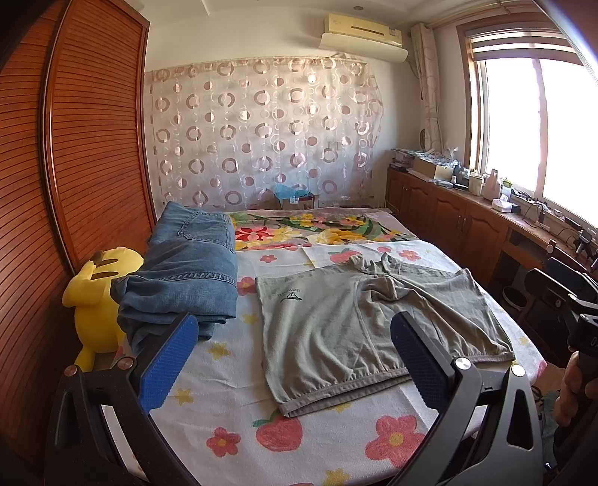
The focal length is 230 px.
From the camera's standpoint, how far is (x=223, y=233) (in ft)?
1.266

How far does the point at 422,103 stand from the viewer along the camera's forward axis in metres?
1.765

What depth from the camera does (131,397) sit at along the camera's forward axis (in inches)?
1.80

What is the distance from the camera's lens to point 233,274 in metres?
0.328

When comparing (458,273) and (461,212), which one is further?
(461,212)

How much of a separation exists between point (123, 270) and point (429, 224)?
6.573 ft

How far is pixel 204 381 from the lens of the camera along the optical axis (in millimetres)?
231

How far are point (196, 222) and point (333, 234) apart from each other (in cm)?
93.1

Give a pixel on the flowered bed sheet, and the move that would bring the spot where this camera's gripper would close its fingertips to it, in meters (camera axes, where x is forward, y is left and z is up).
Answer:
(232, 411), offset (0.069, 0.066, -0.138)

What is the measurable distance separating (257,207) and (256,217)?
31.50 inches

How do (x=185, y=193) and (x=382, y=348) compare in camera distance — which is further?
(x=185, y=193)

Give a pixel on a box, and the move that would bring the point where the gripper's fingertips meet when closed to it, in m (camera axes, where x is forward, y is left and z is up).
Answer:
(295, 202), offset (1.831, -0.021, 0.460)

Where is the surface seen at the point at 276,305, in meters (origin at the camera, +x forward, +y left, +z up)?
(0.355, 0.026, -0.084)

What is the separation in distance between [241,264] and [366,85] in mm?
2240

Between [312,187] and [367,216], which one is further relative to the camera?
[312,187]

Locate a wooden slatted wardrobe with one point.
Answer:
(75, 168)

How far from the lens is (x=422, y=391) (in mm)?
67

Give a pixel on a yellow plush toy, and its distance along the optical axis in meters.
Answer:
(97,299), 0.406 meters

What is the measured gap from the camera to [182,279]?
27.2 cm

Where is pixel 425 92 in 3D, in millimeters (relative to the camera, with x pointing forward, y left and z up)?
(1569, -1281, 1549)

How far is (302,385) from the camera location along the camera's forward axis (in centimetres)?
22.5
